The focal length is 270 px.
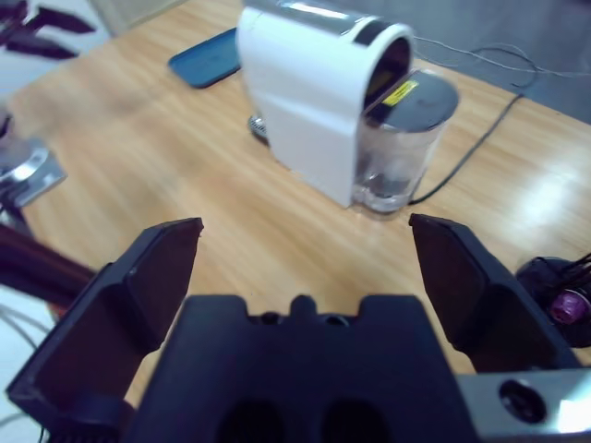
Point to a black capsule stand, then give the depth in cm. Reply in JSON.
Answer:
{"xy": [555, 285], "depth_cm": 32.3}

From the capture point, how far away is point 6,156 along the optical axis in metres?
0.48

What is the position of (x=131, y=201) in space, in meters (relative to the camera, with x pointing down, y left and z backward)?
(-0.056, 0.293, -0.468)

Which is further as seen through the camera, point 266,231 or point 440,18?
point 440,18

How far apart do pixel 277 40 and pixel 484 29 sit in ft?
8.37

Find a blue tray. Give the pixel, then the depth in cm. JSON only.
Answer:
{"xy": [209, 56], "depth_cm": 68.2}

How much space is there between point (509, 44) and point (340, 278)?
8.112 feet

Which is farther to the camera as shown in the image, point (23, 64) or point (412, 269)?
point (23, 64)

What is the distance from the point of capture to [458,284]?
0.275 feet

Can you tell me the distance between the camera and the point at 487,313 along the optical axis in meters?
0.07

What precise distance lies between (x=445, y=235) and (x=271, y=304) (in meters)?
0.29

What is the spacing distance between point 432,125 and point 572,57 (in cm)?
250.8

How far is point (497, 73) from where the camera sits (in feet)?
5.62

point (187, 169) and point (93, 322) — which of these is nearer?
point (93, 322)

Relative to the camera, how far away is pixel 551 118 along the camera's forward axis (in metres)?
0.48

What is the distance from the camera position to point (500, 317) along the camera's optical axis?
72 mm

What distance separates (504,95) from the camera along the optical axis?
1.708 feet

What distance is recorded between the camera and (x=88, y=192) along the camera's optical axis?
1.602ft

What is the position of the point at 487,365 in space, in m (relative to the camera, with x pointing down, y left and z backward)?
(0.036, -0.051, -0.076)

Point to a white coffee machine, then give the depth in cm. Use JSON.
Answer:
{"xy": [314, 101], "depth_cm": 30.9}
